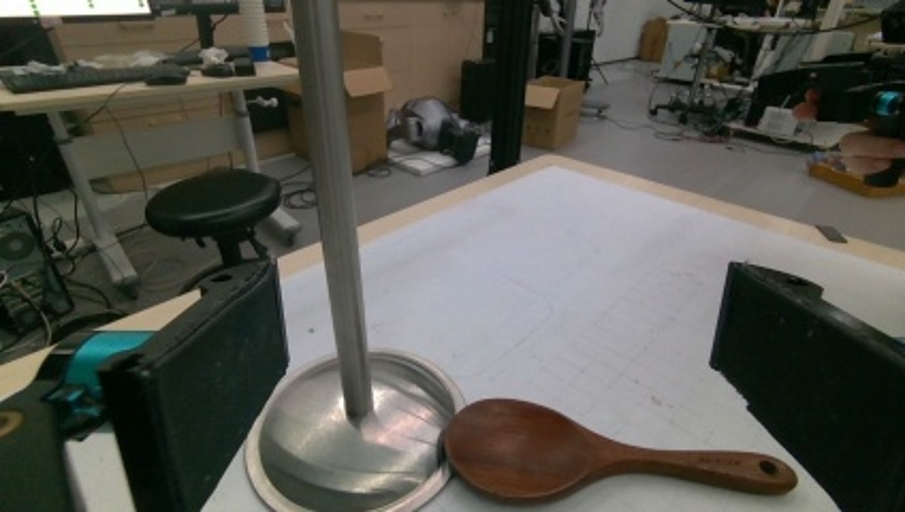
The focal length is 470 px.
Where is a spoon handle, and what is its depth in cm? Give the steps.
Location: (745, 472)
Endpoints: (600, 456), (796, 476)
Size in the image = sqrt((796 - 600)^2 + (476 - 456)^2) = 197 px
Actual size ≈ 11.6 cm
Distance = focal length * actual size / size in the image = 470 * 11.6 / 197 = 27.7 cm
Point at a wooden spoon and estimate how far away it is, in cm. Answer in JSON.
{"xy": [524, 453], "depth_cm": 29.0}
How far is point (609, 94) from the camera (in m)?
4.522
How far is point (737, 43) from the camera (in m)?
3.812
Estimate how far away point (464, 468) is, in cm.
27.6
